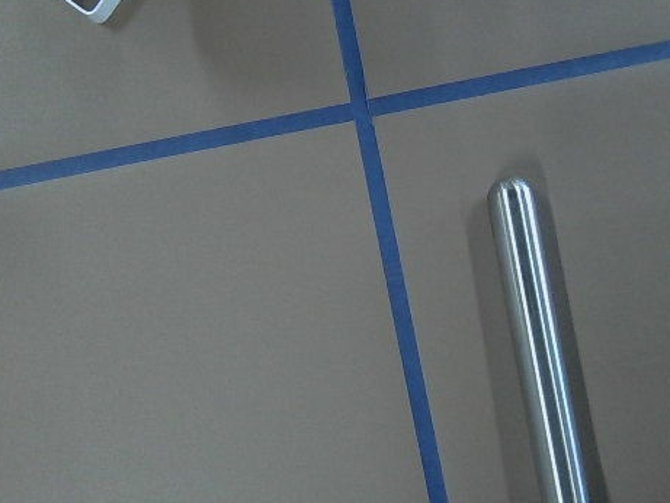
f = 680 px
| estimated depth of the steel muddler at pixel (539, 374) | 34.2 cm |
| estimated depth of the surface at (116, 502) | 37.1 cm |
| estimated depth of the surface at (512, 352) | 36.0 cm |
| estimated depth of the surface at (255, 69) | 36.8 cm |
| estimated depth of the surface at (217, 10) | 36.9 cm |
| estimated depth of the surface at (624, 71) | 35.8 cm |
